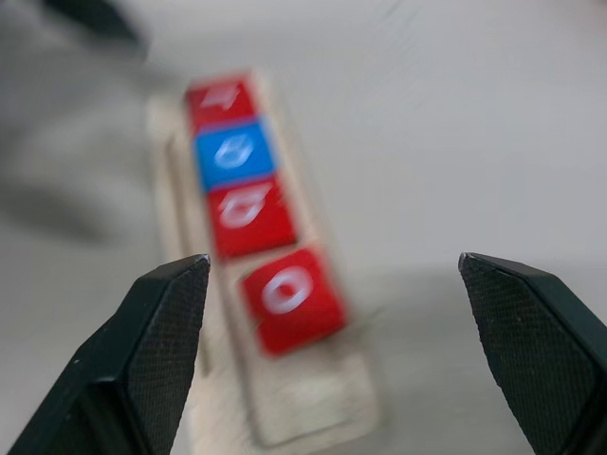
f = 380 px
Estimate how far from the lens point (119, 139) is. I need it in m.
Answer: 0.181
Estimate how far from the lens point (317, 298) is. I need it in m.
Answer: 0.130
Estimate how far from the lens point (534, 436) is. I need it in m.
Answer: 0.072
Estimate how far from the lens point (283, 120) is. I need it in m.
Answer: 0.183
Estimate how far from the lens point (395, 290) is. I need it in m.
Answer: 0.138
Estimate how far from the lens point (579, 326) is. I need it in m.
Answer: 0.064
